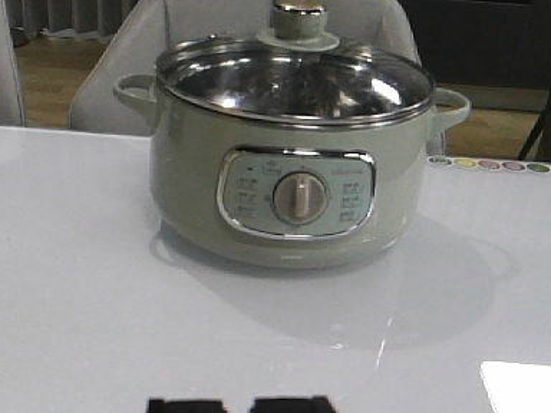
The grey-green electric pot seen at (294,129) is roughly 24.9 cm across.
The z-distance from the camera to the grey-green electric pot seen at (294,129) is 50.6 cm.
